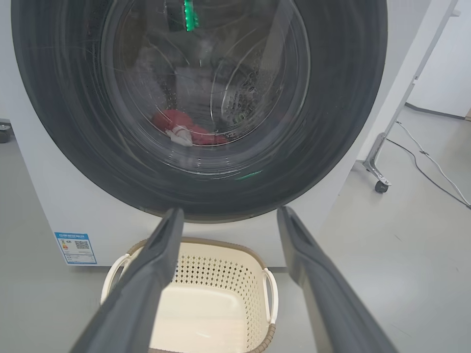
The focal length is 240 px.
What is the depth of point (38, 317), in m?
0.419
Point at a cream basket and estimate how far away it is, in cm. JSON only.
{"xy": [216, 316], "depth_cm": 51.2}
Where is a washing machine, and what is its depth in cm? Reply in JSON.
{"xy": [244, 133], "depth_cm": 42.9}
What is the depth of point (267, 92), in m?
0.407
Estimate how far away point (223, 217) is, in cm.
44.6
